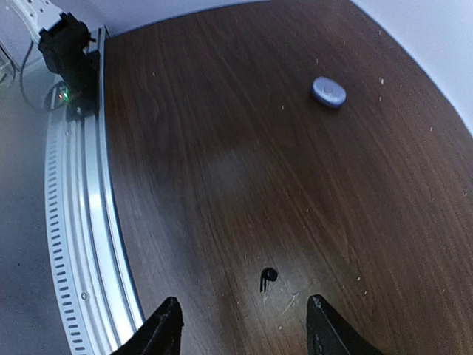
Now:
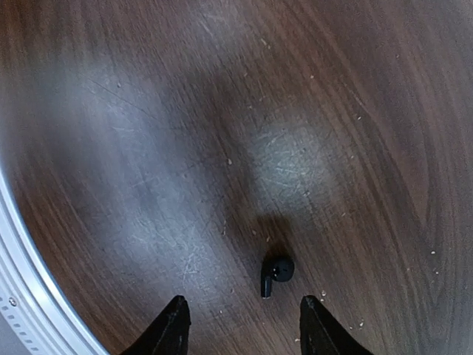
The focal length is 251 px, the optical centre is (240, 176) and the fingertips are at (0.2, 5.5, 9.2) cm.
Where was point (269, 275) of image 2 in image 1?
[265, 277]
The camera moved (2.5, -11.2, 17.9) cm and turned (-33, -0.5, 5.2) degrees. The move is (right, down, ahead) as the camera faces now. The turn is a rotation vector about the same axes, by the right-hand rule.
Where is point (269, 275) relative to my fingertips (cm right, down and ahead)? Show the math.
In image 1: (265, 277)
Lens distortion: small
With the camera's turn undone = (265, 277) rotated by (33, 0.5, -5.2) degrees = (268, 124)
Shift in y = 124 − 275 = -151 px
Pixels from centre = 124 − 176 = -52 px
Depth = (focal length × move down − pixels from centre × move ahead) / shift = (251 × (-11.2) − (-52) × 17.9) / (-151) = (-2811.2 − (-930.8)) / (-151) = -1880.4 / (-151) = 12.5 cm
Right of the camera ≈ 1.6 cm
Down from the camera ≈ 5.3 cm
Offset = (right, down, depth) − fingertips = (1.6, 5.3, 12.5) − (0.2, 5.5, 9.2) = (1.4, -0.2, 3.3) cm
Between the fingers? no
